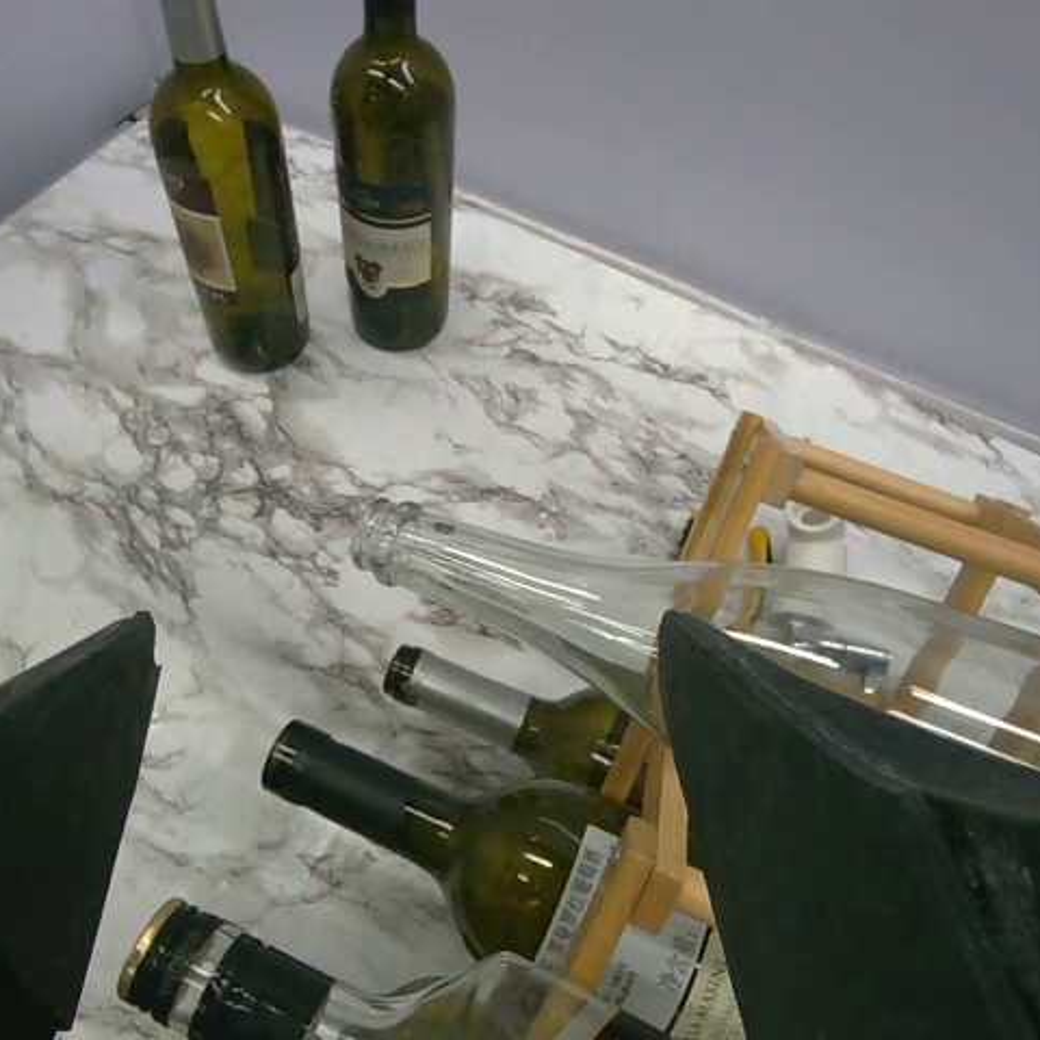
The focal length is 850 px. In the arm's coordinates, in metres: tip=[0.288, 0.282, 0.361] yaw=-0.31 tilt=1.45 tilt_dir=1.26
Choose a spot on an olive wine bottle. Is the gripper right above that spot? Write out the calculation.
Olive wine bottle: pixel (521, 856)
Going straight down, the gripper lands at: (421, 866)
Gap right in the picture ~ 0.034 m
Gap up in the picture ~ -0.002 m
Picture right, in the arm's axes = (cos(yaw), sin(yaw)) = (cos(-0.31), sin(-0.31)) = (0.952, -0.305)
Picture up, in the arm's axes = (-sin(yaw), cos(yaw)) = (0.305, 0.952)
Move = gap right * picture right + gap up * picture up = 0.034 * (0.952, -0.305) + (-0.002) * (0.305, 0.952) = (0.032, -0.012) m
New position = tip + move = (0.288, 0.282) + (0.032, -0.012) = (0.320, 0.270) m
Distance to move = sqrt(0.032**2 + (-0.012)**2) = 0.034 m
Lined up (within 0.02 m)? 0.034 >= 0.02, so no
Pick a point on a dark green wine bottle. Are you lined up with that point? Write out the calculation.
Dark green wine bottle: pixel (568, 737)
Going straight down, the gripper lands at: (421, 866)
Gap right in the picture ~ 0.064 m
Gap up in the picture ~ 0.062 m
Picture right, in the arm's axes = (cos(yaw), sin(yaw)) = (cos(-0.31), sin(-0.31)) = (0.952, -0.305)
Picture up, in the arm's axes = (-sin(yaw), cos(yaw)) = (0.305, 0.952)
Move = gap right * picture right + gap up * picture up = 0.064 * (0.952, -0.305) + 0.062 * (0.305, 0.952) = (0.080, 0.040) m
New position = tip + move = (0.288, 0.282) + (0.080, 0.040) = (0.368, 0.322) m
Distance to move = sqrt(0.080**2 + 0.040**2) = 0.089 m
Lined up (within 0.02 m)? 0.089 >= 0.02, so no
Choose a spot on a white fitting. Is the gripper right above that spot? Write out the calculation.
White fitting: pixel (813, 531)
Going straight down, the gripper lands at: (421, 866)
Gap right in the picture ~ 0.235 m
Gap up in the picture ~ 0.210 m
Picture right, in the arm's axes = (cos(yaw), sin(yaw)) = (cos(-0.31), sin(-0.31)) = (0.952, -0.305)
Picture up, in the arm's axes = (-sin(yaw), cos(yaw)) = (0.305, 0.952)
Move = gap right * picture right + gap up * picture up = 0.235 * (0.952, -0.305) + 0.210 * (0.305, 0.952) = (0.288, 0.128) m
New position = tip + move = (0.288, 0.282) + (0.288, 0.128) = (0.576, 0.410) m
Distance to move = sqrt(0.288**2 + 0.128**2) = 0.315 m
Lined up (within 0.02 m)? 0.315 >= 0.02, so no
